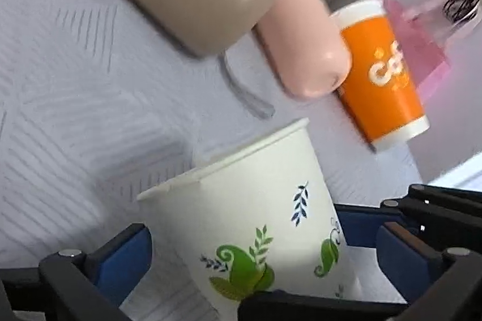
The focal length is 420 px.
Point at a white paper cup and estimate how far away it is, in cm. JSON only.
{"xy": [250, 222], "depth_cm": 12.4}
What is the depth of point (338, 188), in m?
0.320
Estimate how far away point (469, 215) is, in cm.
17.1
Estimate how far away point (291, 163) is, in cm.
13.1
